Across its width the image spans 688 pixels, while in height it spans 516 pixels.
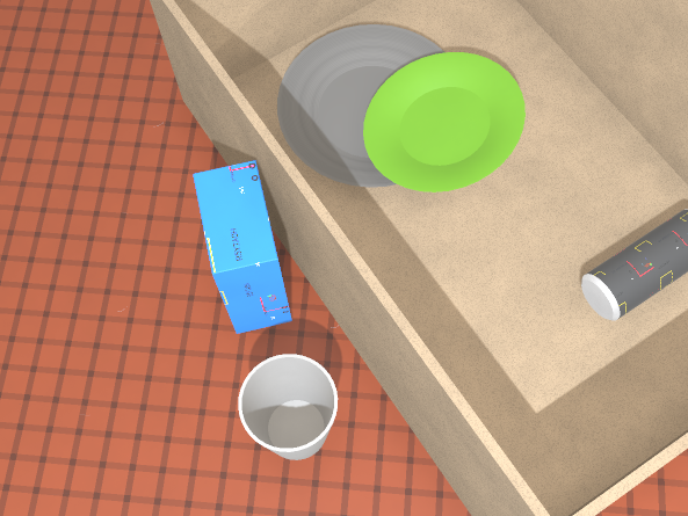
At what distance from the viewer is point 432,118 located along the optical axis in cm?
98.1

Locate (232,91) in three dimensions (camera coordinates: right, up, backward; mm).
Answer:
(-94, 141, -773)

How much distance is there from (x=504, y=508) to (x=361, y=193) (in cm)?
39.0

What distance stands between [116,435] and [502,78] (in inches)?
21.07

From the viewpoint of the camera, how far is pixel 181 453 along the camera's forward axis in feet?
2.865

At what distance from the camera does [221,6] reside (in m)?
0.923

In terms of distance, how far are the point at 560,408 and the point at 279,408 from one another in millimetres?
270

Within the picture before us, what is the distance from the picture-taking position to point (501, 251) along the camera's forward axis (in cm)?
94.5

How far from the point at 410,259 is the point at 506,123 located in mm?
172

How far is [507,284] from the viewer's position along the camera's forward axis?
0.930 m

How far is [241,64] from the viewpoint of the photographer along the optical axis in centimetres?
102.3

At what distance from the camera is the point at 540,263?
93.9 cm

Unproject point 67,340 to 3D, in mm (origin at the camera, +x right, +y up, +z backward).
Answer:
(-278, -83, -921)

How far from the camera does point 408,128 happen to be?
0.985 meters
